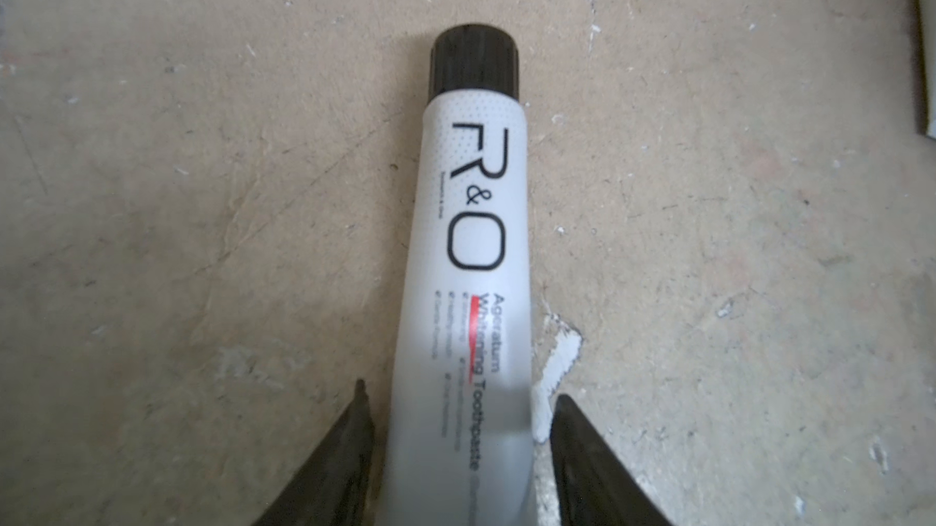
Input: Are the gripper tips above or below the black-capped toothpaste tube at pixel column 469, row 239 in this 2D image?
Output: Below
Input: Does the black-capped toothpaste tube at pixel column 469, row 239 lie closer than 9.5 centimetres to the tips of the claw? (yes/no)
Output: Yes
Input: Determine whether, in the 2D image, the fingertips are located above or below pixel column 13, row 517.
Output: Above
